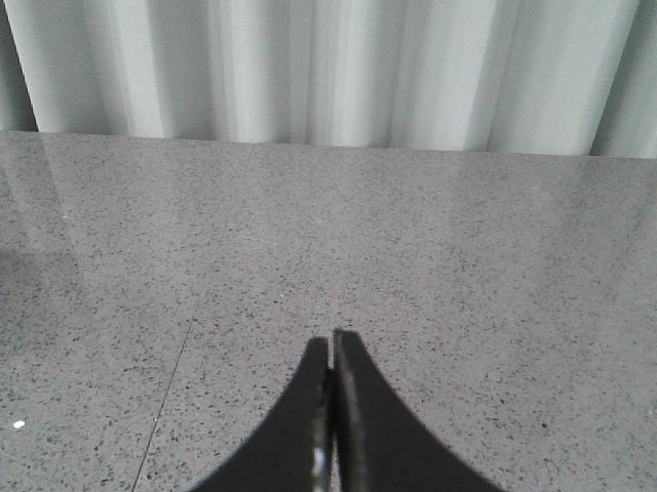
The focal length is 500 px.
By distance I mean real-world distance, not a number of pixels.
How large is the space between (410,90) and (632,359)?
0.427 m

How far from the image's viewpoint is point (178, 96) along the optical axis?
0.636m

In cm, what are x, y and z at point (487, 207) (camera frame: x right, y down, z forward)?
(17.5, -2.9, 54.9)

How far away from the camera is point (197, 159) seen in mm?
614

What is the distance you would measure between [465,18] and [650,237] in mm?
316

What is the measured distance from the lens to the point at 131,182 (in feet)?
1.825

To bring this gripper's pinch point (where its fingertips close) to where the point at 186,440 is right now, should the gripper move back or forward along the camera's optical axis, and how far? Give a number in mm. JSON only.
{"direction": "forward", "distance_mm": 181}

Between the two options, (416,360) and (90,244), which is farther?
(90,244)

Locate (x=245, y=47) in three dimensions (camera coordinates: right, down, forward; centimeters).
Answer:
(-9.6, -22.7, 61.6)

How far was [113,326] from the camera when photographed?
37.1 centimetres

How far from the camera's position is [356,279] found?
0.432 meters

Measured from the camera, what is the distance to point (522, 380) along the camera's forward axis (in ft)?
1.139

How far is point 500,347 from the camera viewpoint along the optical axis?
37.2cm

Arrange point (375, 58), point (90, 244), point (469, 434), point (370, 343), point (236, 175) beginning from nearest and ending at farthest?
point (469, 434) → point (370, 343) → point (90, 244) → point (236, 175) → point (375, 58)

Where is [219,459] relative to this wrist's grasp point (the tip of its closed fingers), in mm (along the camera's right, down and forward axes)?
(-63, 96, 172)

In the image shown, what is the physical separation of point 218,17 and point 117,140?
0.200m

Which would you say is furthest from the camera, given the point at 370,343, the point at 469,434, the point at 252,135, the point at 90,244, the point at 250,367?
the point at 252,135

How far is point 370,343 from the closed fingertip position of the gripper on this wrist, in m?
0.259

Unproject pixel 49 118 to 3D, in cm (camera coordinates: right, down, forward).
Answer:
(-35.1, -14.8, 64.9)

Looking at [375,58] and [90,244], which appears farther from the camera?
[375,58]

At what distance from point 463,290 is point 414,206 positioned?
142 millimetres

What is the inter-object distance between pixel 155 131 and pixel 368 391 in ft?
2.076

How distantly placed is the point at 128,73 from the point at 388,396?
0.639 metres

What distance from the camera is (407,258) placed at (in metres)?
0.460

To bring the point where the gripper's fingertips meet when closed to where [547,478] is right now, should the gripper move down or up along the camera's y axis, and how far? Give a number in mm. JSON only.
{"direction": "down", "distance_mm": 106}

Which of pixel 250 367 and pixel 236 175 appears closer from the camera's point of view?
pixel 250 367

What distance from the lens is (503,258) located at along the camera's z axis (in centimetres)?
46.9
